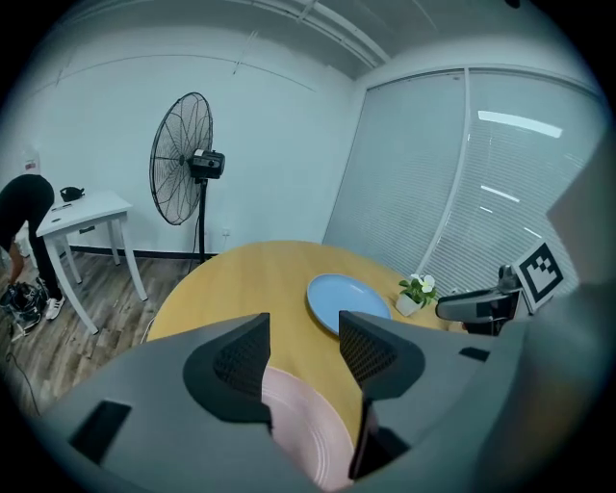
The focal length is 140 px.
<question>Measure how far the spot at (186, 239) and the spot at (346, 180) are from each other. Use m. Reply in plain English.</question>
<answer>Roughly 1.85 m.</answer>
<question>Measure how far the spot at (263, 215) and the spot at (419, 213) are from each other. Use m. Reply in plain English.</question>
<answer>Roughly 1.41 m.</answer>
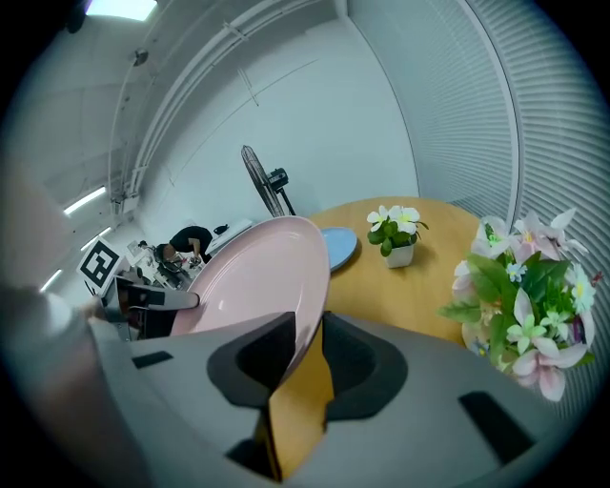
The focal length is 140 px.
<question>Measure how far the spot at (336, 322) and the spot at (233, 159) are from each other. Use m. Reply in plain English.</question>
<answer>Roughly 2.37 m.</answer>
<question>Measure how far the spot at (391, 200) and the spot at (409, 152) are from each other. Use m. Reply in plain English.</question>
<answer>Roughly 1.01 m.</answer>
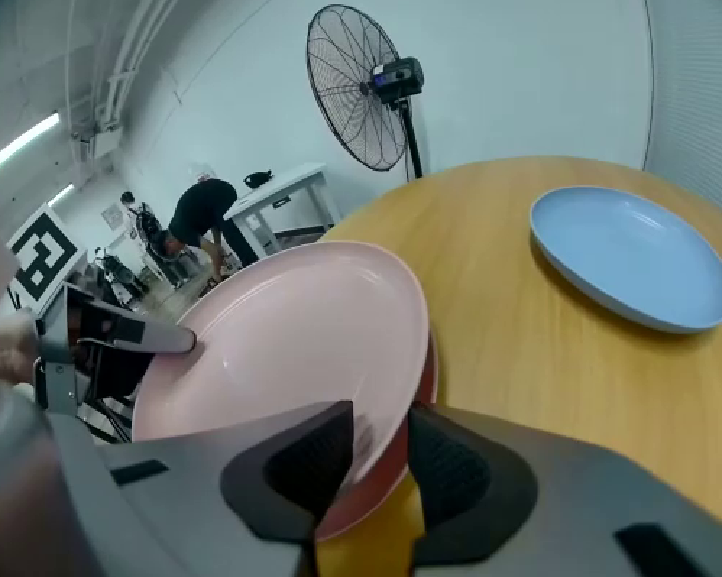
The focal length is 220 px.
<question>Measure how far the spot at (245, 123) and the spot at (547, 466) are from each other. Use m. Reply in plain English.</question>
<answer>Roughly 2.66 m.</answer>
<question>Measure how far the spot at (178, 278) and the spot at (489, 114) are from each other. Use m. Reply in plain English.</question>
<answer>Roughly 4.60 m.</answer>
